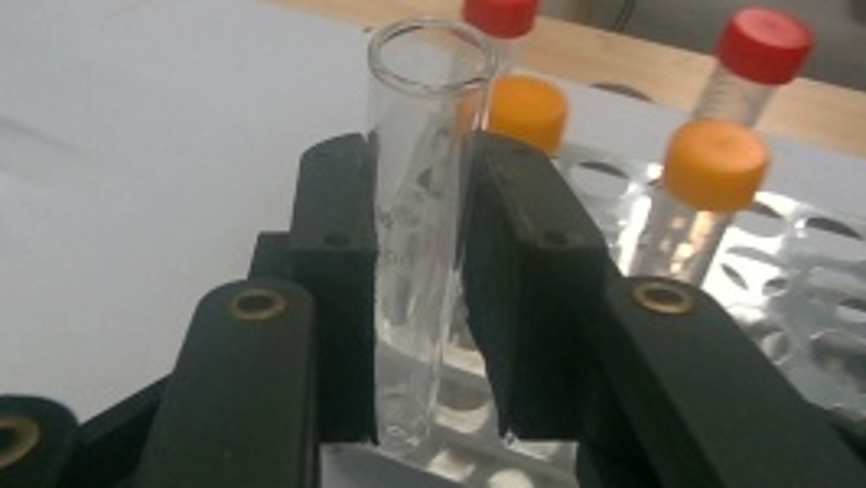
- How wide is the red screw cap at pixel <766, 40>, so I know how far to open the claw (inches)?
- 0.8 inches
